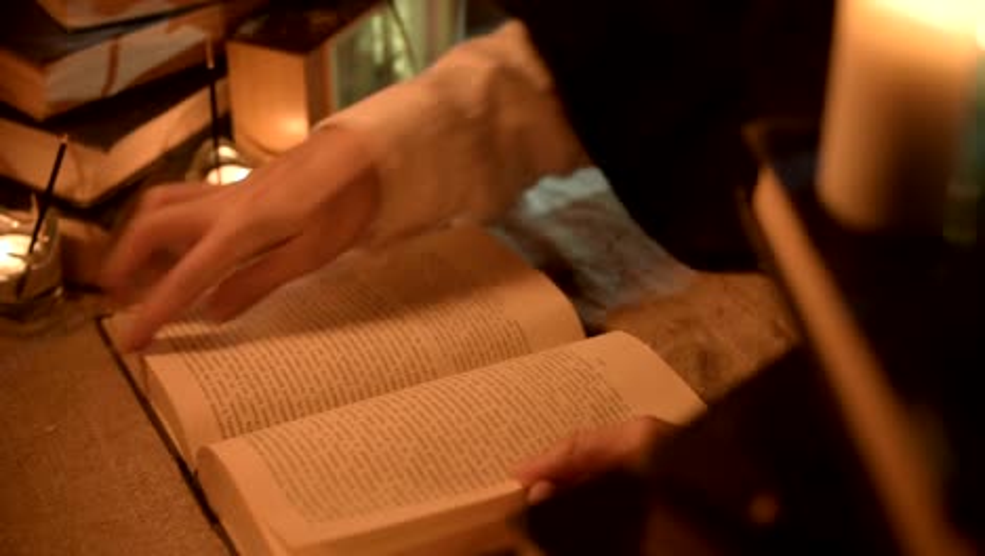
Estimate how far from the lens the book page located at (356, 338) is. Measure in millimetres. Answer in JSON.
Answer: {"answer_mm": 850}
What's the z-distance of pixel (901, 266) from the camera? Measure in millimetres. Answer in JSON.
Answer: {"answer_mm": 655}
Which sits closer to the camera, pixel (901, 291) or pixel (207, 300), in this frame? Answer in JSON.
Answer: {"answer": "pixel (901, 291)"}
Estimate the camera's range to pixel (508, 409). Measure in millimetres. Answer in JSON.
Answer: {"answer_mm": 808}
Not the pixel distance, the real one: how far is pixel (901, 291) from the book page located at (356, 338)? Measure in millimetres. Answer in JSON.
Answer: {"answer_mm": 285}
